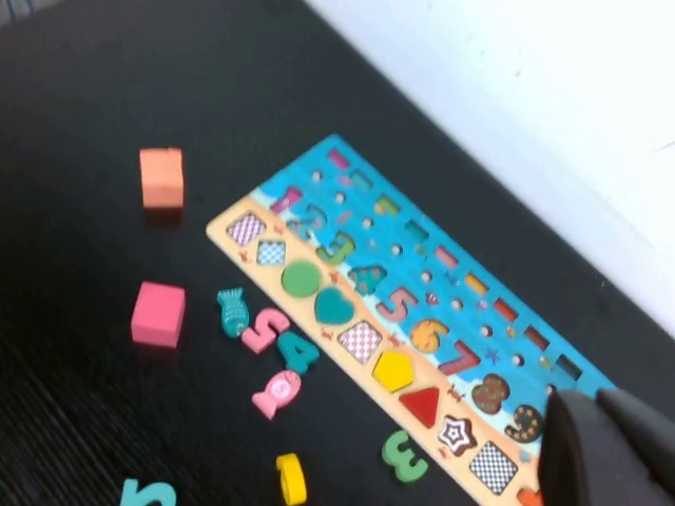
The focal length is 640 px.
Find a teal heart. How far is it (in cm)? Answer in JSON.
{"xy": [333, 310], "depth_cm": 56.7}
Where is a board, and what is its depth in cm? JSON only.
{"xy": [462, 364], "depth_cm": 57.2}
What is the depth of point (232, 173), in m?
0.609
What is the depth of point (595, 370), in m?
0.603
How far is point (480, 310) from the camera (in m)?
0.602
